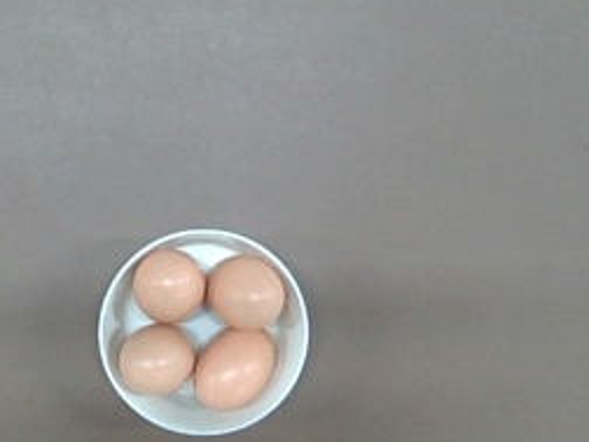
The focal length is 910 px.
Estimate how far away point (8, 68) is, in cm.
54.4
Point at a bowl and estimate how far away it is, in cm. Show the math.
Location: (176, 412)
Edge pixels: (99, 333), (307, 333)
Apparent size = 307 - 99 = 208 px
Actual size ≈ 12.0 cm
Depth = focal length · actual size / apparent size = 910 · 12.0 / 208 = 52.5 cm
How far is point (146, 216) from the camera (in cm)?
55.5
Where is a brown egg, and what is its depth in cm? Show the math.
Location: (232, 373)
Edge pixels: (234, 330), (234, 408)
Apparent size = 408 - 330 = 78 px
Actual size ≈ 4.4 cm
Depth = focal length · actual size / apparent size = 910 · 4.4 / 78 = 51.3 cm
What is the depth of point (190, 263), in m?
0.514
